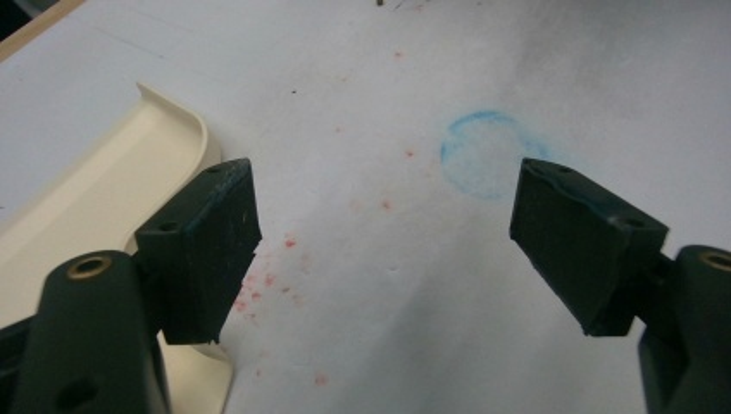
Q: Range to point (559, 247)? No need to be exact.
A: 90 millimeters.
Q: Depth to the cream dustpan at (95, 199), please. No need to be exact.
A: 204 millimeters.
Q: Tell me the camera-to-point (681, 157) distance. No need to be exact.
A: 149 millimeters.
